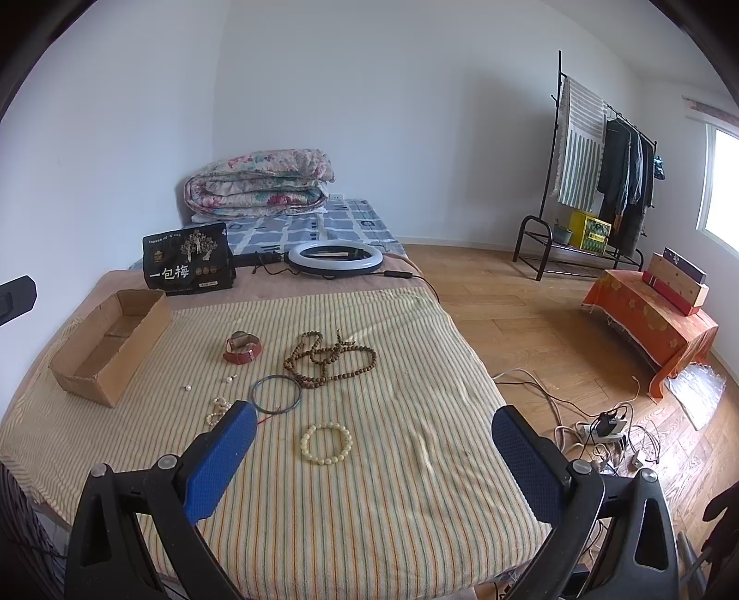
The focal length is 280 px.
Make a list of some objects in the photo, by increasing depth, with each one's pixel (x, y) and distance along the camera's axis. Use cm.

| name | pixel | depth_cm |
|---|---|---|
| pearl bracelet | [348, 438] | 31.4 |
| pearl bracelet | [221, 405] | 33.2 |
| brown bead necklace | [323, 357] | 43.6 |
| red watch | [242, 347] | 43.9 |
| black snack bag | [199, 259] | 56.3 |
| white ring light | [364, 258] | 76.2 |
| folded floral quilt | [289, 181] | 118.3 |
| yellow box | [591, 234] | 157.3 |

